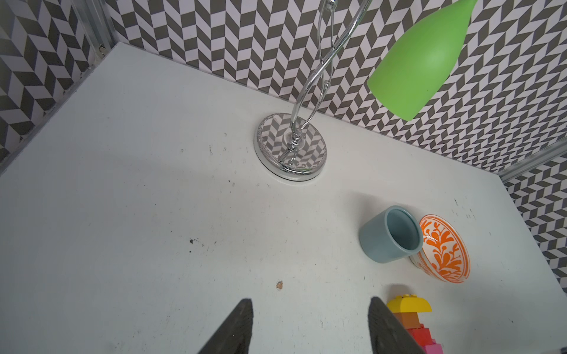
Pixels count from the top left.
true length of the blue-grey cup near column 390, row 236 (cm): 9.8
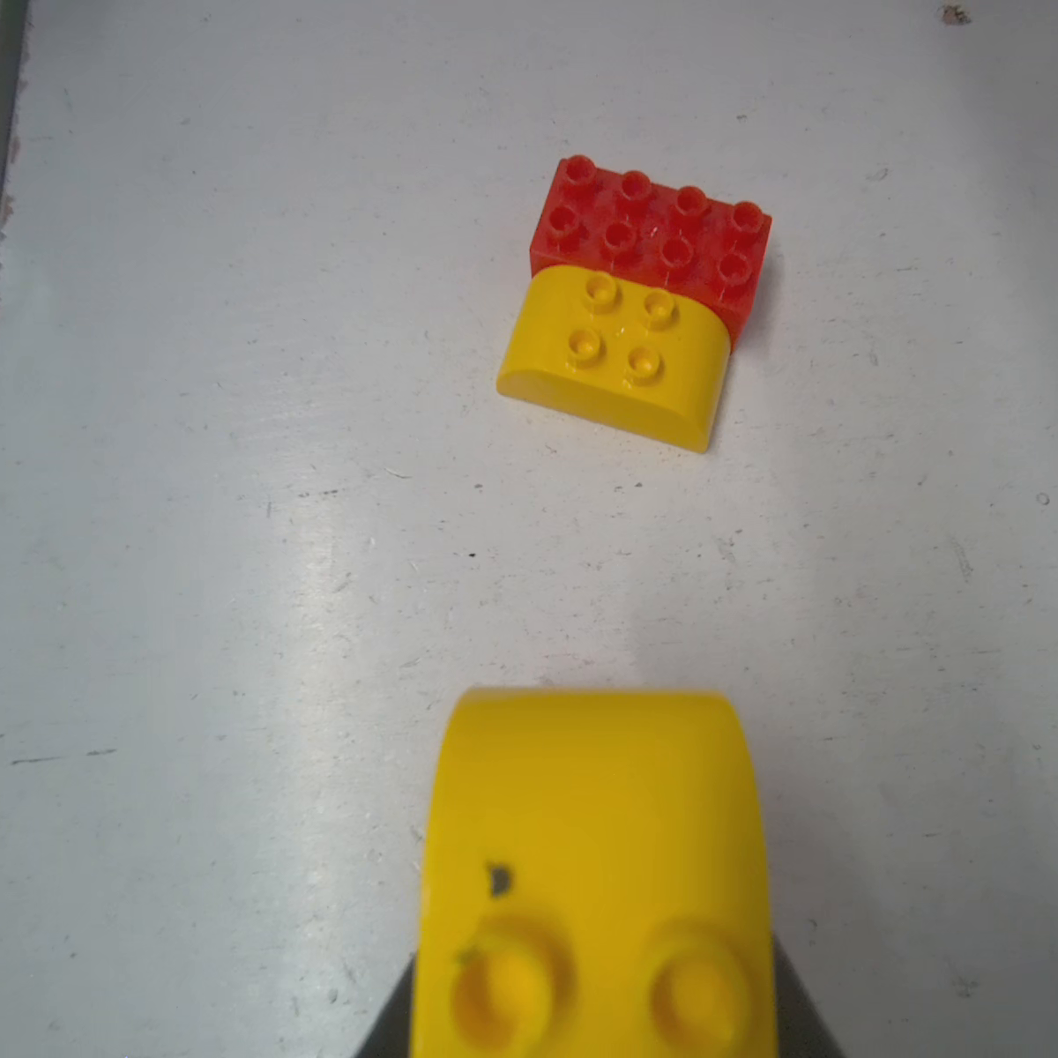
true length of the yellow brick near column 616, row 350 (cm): 5.9
